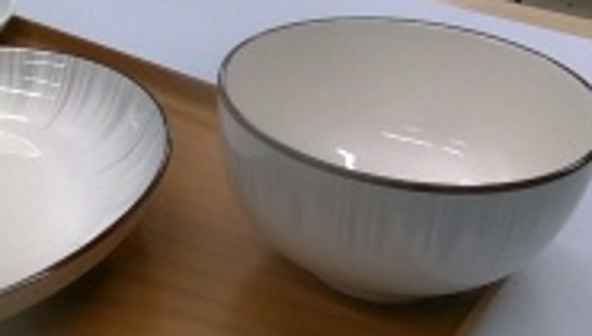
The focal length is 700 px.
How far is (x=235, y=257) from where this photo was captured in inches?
9.34

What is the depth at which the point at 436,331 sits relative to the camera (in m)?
0.217

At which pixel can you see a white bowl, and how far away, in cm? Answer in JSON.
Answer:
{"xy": [414, 161], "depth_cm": 27.2}

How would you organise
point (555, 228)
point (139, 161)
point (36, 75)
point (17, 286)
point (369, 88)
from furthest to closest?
point (36, 75)
point (369, 88)
point (139, 161)
point (555, 228)
point (17, 286)

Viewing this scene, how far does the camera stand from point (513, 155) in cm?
24.8

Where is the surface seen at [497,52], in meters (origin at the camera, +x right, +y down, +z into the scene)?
(0.070, -0.040, 0.252)

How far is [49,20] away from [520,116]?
0.991ft

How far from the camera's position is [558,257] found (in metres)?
0.258

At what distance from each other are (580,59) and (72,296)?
322mm

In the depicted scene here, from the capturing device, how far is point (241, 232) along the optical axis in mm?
250

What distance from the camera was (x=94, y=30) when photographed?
419 millimetres

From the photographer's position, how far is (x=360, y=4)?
1.570 feet

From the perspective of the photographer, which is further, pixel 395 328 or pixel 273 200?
pixel 395 328

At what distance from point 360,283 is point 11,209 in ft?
0.434

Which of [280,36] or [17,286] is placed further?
[280,36]

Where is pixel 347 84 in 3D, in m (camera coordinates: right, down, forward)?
(0.019, -0.031, 0.268)

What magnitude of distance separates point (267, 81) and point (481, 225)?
0.099 metres

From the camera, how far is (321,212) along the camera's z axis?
0.612 feet
